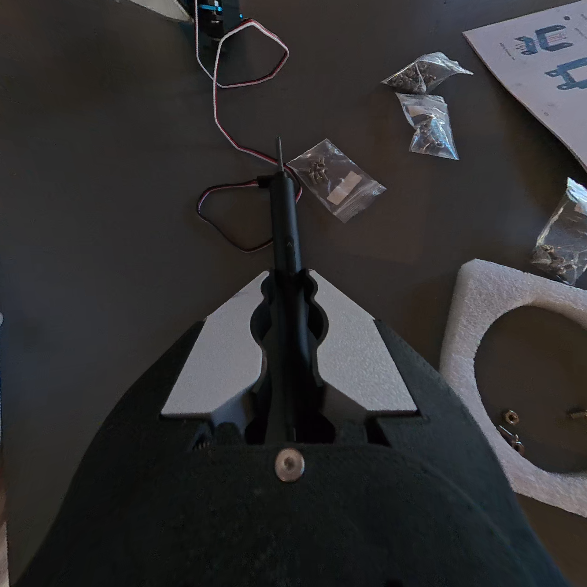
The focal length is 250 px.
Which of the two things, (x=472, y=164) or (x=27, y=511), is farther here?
(x=472, y=164)

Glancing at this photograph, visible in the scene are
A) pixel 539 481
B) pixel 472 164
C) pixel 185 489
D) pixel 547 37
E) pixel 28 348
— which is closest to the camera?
pixel 185 489

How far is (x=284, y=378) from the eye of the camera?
13.7cm

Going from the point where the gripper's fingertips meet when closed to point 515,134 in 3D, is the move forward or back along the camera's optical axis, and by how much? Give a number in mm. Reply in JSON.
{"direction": "forward", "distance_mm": 33}

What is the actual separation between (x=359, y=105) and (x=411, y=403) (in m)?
0.22

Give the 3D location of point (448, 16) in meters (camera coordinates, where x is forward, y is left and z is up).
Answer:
(0.215, -0.135, 0.242)

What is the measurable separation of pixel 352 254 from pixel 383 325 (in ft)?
0.26

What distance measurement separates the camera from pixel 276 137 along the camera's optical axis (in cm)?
18.4

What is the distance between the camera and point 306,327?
14.4 centimetres

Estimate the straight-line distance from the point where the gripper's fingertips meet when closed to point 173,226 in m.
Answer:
0.09

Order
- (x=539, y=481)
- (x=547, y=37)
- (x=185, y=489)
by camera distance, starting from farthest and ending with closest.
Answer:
(x=547, y=37), (x=539, y=481), (x=185, y=489)

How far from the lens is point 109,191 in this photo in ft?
0.57

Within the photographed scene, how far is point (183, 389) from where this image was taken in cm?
6.9

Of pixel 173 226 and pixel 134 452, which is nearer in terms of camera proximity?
pixel 134 452

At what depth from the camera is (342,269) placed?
0.529 ft

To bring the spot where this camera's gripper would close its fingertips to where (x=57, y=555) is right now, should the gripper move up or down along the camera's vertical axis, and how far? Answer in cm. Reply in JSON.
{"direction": "down", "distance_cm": 5.8}

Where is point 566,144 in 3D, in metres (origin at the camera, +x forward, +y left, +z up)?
(0.170, -0.189, 0.103)

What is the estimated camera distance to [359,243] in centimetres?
16.5

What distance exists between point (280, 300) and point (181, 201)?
102 mm

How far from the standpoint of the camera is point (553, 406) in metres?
0.14

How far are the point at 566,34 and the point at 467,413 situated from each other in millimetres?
344

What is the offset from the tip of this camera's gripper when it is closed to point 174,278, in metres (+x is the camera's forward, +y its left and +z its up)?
(0.006, 0.075, -0.003)

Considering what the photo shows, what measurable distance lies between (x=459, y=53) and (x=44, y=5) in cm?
36.1

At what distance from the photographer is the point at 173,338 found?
0.15 m

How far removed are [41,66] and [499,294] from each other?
378mm

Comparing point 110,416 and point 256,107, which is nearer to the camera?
point 110,416

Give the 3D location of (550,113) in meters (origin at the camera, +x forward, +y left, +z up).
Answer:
(0.181, -0.189, 0.132)
